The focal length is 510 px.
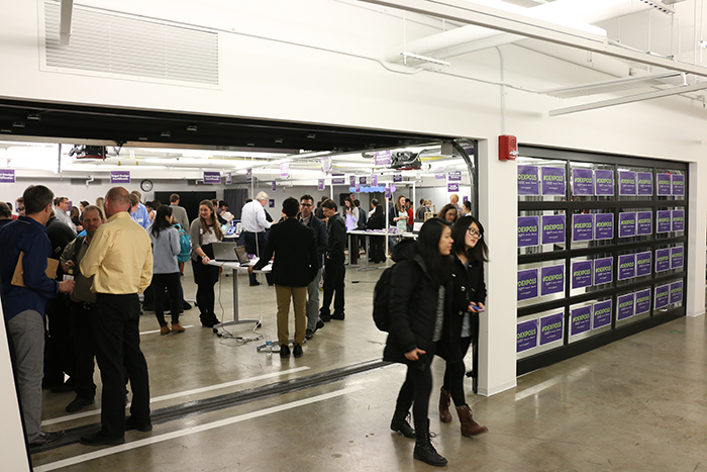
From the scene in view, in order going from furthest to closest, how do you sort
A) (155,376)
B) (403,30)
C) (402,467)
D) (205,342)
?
(205,342) → (155,376) → (403,30) → (402,467)

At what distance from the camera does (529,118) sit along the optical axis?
474 cm

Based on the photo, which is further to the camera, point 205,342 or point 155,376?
point 205,342

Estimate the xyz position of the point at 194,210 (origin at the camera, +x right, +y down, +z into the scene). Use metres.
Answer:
(-6.01, -0.95, 19.20)

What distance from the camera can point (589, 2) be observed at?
313 centimetres

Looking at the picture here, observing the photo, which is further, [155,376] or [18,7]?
[155,376]

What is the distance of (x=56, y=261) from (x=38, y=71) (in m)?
1.55

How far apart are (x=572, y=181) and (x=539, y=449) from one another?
10.00ft

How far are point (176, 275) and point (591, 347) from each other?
4.94 metres

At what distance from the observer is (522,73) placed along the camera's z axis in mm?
4809

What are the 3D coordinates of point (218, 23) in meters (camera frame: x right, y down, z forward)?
(-0.80, -1.26, 3.02)

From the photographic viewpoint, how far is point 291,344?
19.2ft

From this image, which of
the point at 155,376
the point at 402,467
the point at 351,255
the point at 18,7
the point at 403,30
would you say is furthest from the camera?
the point at 351,255

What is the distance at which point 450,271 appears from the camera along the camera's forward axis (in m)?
3.20

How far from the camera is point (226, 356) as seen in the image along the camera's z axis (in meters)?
5.47

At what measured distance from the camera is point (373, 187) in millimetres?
14820

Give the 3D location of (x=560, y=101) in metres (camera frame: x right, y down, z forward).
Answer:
(2.07, -1.35, 5.09)

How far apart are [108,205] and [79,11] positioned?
1363 millimetres

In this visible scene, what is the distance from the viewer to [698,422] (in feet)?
12.4

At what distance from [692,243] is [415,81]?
567cm

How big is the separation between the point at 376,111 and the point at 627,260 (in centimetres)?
427

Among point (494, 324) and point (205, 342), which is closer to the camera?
point (494, 324)

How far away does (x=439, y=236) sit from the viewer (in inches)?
122
